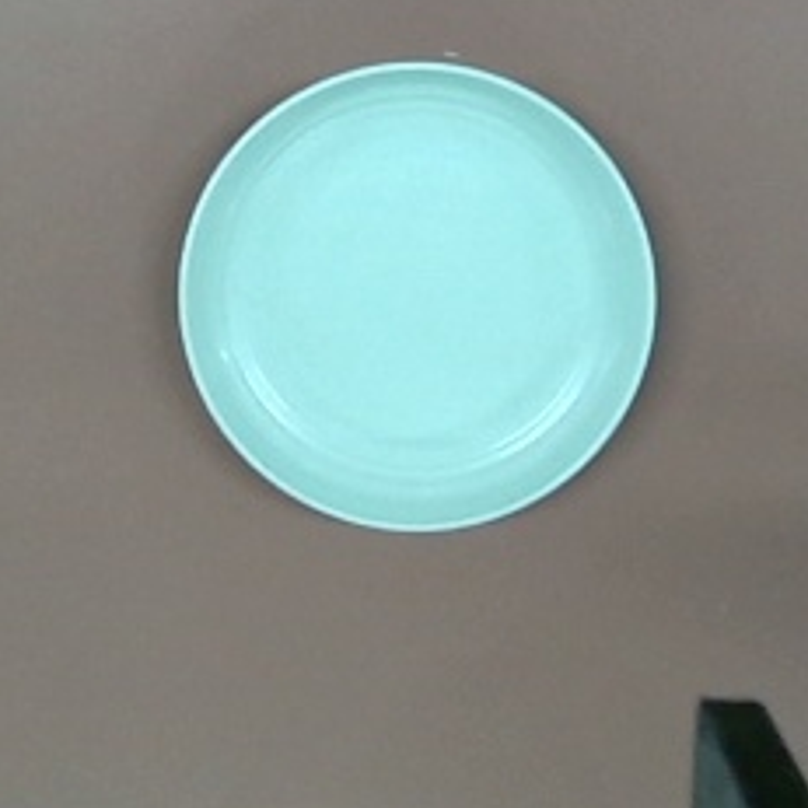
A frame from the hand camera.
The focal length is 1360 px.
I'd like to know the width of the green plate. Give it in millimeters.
roughly 199mm
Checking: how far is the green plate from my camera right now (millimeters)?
Maybe 584mm.
